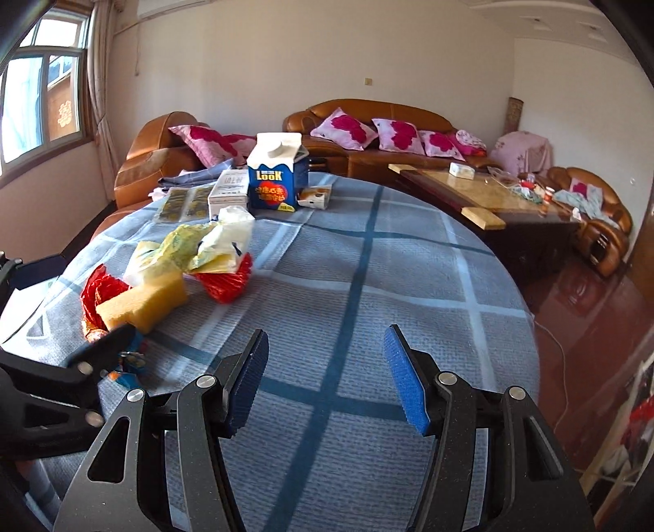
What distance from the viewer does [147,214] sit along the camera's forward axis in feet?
1.116

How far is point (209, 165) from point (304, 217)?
1.307 m

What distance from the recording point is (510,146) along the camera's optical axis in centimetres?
241.7

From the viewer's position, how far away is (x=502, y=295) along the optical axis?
19.8cm

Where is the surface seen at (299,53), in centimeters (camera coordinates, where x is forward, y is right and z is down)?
(189.4, -25.1, -222.1)

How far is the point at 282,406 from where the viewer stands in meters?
0.131

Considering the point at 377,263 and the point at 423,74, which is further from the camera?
the point at 423,74

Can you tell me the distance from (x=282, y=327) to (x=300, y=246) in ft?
0.371

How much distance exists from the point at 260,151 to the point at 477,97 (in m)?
3.818

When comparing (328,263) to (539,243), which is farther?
(539,243)

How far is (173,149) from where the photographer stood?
1154 mm

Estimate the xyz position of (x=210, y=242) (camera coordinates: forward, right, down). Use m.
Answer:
(0.181, -0.088, -0.020)

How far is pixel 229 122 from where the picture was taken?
2156 mm

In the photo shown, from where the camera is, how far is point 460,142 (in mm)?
2198

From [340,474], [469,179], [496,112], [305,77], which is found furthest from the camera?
[496,112]

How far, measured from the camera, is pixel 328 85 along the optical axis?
7.128 feet

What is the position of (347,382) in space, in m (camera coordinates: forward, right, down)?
(0.145, 0.015, 0.071)

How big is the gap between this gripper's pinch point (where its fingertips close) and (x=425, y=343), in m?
0.082

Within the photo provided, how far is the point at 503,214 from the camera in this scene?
87.0 centimetres

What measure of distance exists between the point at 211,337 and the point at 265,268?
0.302ft

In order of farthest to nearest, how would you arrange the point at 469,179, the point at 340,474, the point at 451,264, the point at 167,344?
the point at 469,179, the point at 451,264, the point at 167,344, the point at 340,474

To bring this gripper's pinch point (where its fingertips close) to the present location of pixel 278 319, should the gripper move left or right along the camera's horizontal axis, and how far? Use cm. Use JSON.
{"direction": "left", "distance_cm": 3.6}

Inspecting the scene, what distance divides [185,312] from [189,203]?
0.252m

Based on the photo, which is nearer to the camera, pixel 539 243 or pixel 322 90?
pixel 539 243

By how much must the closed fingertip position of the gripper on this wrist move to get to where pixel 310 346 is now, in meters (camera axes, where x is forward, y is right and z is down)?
(0.039, -0.010, 0.017)

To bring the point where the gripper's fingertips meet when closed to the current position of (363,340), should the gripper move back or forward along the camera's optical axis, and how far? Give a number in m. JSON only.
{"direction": "forward", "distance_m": 0.043}

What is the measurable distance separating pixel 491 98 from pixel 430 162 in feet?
7.620
